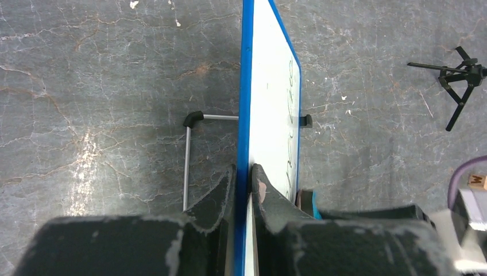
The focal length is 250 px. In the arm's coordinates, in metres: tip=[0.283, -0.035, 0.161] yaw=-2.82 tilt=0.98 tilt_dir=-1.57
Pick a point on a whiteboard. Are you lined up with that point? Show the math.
Whiteboard: pixel (271, 67)
Going straight down, the gripper lands at: (189, 158)
Error right in the image ≈ 0.032 m
Error up in the image ≈ 0.071 m
Image right, in the arm's axes = (cos(yaw), sin(yaw)) = (cos(-2.82), sin(-2.82)) = (-0.949, -0.316)
Image up, in the arm's axes = (-sin(yaw), cos(yaw)) = (0.316, -0.949)
Move = error right × image right + error up × image up = 0.032 × (-0.949, -0.316) + 0.071 × (0.316, -0.949) = (-0.008, -0.077) m
Goal = tip + move = (0.283, -0.035) + (-0.008, -0.077) = (0.275, -0.112) m
Distance to move = √((-0.008)² + (-0.077)²) = 0.077 m
Lined up (within 0.02 m)? 0.077 ≥ 0.02, so no
